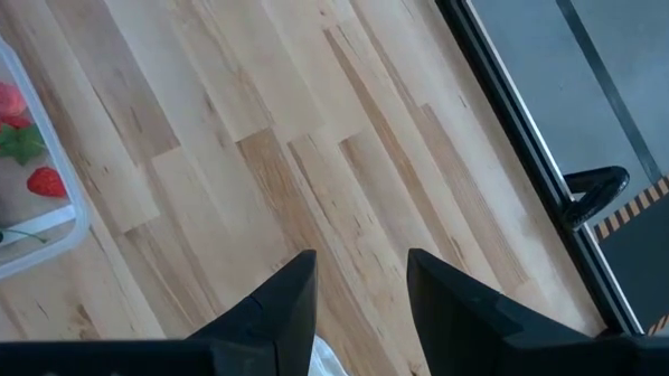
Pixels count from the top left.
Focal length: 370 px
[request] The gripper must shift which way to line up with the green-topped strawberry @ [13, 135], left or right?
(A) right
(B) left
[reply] (B) left
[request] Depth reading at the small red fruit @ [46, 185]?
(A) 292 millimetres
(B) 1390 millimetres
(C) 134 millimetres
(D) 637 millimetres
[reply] (A) 292 millimetres
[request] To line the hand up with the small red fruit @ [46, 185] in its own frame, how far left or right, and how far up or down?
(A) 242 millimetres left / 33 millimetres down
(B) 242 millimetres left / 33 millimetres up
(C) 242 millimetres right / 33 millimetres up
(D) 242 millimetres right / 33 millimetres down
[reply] (A) 242 millimetres left / 33 millimetres down
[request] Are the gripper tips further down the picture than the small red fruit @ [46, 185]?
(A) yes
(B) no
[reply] (A) yes
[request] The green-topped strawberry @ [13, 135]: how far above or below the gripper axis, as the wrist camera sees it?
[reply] 7 millimetres up
